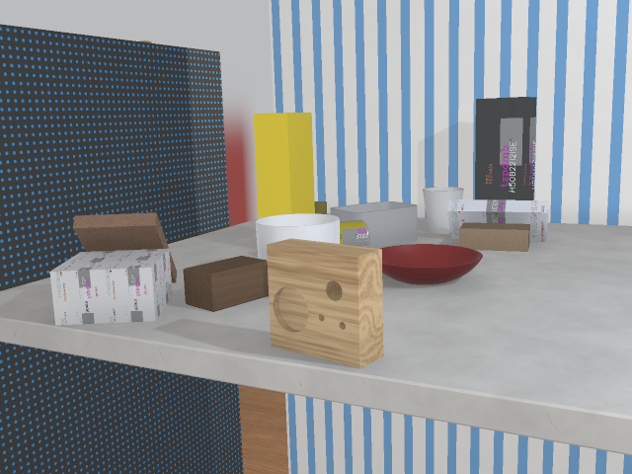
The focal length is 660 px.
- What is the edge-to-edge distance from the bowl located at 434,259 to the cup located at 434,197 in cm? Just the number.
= 25
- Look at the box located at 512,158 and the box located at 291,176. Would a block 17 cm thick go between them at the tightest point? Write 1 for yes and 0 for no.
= 1
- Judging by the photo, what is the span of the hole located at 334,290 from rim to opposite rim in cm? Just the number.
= 2
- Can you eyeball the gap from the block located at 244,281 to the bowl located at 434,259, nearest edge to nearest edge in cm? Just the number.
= 13
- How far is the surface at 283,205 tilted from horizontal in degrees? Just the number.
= 90
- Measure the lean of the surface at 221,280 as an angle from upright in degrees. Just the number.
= 0
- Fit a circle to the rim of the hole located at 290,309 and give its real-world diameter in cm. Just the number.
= 4
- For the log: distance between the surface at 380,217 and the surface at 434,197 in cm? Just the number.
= 14
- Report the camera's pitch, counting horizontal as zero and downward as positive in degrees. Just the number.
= 10
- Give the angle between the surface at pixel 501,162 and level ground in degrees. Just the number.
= 90
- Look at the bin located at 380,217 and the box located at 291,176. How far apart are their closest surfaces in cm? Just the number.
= 3
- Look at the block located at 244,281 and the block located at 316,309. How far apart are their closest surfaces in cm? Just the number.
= 13
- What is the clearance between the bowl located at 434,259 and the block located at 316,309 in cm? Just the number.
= 20
